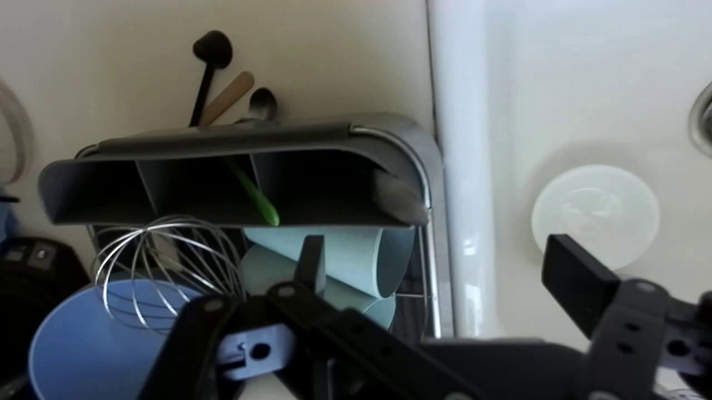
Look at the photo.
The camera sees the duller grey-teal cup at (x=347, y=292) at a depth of 322mm.
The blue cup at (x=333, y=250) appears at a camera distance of 293mm.
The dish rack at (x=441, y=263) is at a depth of 363mm.
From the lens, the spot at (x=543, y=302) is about 569mm away.
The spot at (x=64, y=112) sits 506mm from the camera.
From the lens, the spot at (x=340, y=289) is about 324mm away.
